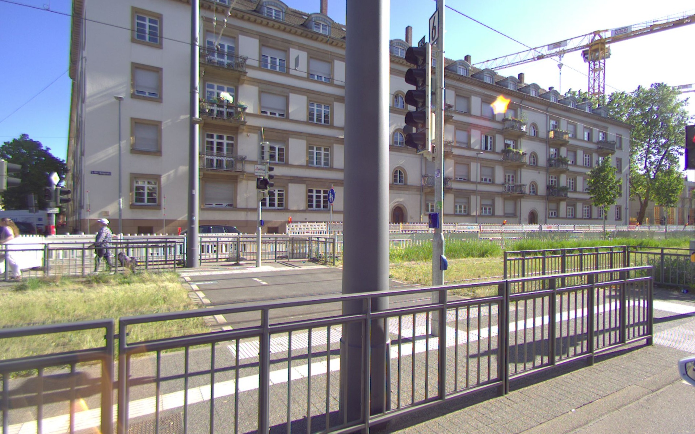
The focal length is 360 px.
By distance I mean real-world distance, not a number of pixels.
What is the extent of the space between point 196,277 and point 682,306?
10.4 meters

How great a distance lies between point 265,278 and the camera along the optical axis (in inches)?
373

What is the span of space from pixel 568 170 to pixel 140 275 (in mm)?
47715

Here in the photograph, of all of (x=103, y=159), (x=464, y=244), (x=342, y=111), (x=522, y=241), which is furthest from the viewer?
(x=103, y=159)

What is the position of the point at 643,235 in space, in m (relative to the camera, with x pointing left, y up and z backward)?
(-20.30, -1.06, -24.67)

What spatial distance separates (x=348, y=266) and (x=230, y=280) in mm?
4190

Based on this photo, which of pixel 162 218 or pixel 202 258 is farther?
pixel 162 218

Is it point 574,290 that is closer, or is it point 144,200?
point 574,290

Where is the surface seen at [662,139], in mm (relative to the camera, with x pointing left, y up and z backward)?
(-45703, 11324, -52075)

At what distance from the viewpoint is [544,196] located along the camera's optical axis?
41254mm

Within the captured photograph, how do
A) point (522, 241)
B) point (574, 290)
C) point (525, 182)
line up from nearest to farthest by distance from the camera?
point (574, 290)
point (522, 241)
point (525, 182)

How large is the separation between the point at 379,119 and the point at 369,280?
701cm

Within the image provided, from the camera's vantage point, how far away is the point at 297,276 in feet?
31.5

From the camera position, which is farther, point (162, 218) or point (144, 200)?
point (144, 200)

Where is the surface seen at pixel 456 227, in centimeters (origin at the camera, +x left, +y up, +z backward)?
(-656, -48, -2191)

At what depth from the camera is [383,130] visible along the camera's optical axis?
2520 millimetres

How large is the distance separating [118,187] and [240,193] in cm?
694

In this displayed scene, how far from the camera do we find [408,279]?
31.1 ft

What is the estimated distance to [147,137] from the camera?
21662mm

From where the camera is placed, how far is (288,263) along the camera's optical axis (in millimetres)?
12538

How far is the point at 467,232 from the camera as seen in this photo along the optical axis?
19.1 meters

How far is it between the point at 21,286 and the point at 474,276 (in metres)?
11.0

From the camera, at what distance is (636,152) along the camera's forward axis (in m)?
54.0
